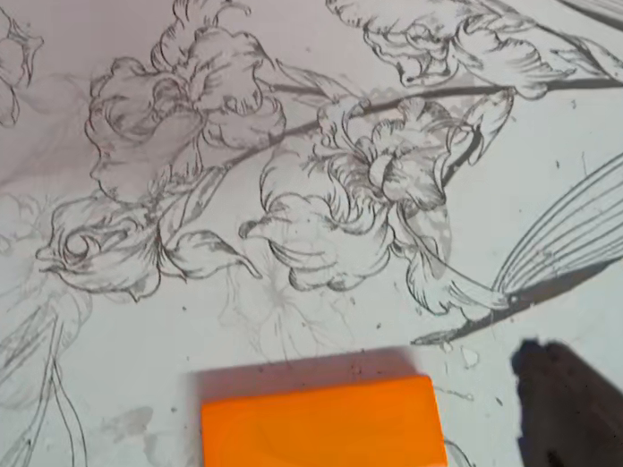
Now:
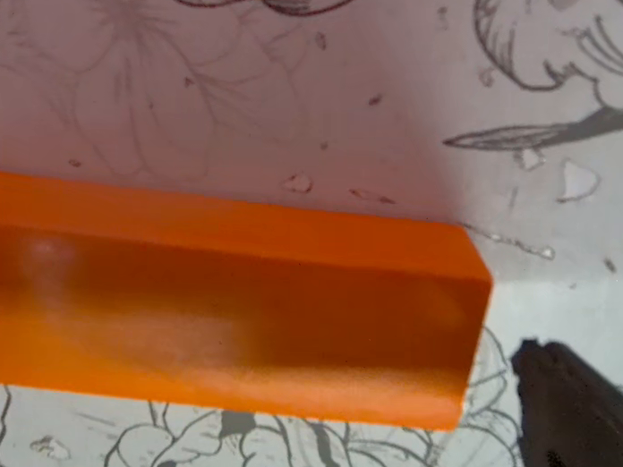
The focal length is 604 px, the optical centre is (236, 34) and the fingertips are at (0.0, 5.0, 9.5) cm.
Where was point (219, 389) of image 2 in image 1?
out of view
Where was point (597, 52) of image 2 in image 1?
[457, 296]
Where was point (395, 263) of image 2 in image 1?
[401, 391]
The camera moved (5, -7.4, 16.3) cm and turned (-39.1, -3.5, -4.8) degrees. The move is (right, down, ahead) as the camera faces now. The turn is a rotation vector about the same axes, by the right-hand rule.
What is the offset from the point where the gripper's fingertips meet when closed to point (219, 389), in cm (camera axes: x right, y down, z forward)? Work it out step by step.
Same point in image 1: out of view, so can't triangulate
Depth ≈ 9.8 cm
Right of the camera ≈ -0.3 cm
Down from the camera ≈ 5.4 cm
Offset = (right, down, depth) - fingertips = (-0.3, 5.4, 9.8) - (0.0, 5.0, 9.5) = (-0.3, 0.4, 0.3) cm
Is that point where the fingertips would close? yes
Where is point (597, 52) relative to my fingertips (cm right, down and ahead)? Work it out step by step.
Same point in image 1: (457, 296)
Lens distortion: small, but non-square pixels can throw off triangulation
Depth ≈ 9.9 cm
Right of the camera = (x - centre x) × depth / focal length = (597 - 236) × 9.9 / 604 = 5.9 cm
Down from the camera = (y - centre y) × depth / focal length = (52 - 34) × 9.9 / 604 = 0.3 cm
Offset = (right, down, depth) - fingertips = (5.9, 0.3, 9.9) - (0.0, 5.0, 9.5) = (5.9, -4.7, 0.4) cm
Is that point where the fingertips would close? no
